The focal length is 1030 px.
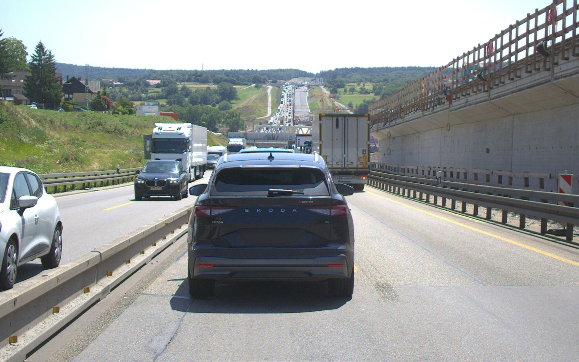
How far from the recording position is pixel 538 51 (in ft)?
112

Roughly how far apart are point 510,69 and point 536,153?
3312 millimetres

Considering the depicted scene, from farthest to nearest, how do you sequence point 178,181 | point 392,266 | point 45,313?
point 178,181
point 392,266
point 45,313

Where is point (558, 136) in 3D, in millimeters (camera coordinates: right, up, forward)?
(9381, 1409, 35784)

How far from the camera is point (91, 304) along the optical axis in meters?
10.2

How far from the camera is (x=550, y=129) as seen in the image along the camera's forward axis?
3688 centimetres

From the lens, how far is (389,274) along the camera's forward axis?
554 inches

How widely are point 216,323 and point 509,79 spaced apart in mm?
30419

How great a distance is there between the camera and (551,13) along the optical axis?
32683 millimetres

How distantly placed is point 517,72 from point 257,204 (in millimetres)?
28476

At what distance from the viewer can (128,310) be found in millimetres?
10504

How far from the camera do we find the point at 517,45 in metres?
37.5

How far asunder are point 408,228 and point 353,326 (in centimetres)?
1407

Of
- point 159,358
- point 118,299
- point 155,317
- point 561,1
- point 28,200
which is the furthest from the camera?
point 561,1

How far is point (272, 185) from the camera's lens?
10.5m

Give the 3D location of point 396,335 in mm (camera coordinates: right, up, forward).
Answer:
(969, -1391, 9182)

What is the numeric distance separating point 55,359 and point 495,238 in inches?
545

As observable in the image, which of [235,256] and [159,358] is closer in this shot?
[159,358]

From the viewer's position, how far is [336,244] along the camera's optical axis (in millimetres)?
10472

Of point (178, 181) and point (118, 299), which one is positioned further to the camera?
point (178, 181)

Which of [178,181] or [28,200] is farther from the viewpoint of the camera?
[178,181]

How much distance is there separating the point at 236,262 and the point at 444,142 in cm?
5459

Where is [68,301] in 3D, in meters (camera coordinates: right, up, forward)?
(-2.01, -1.13, 9.51)
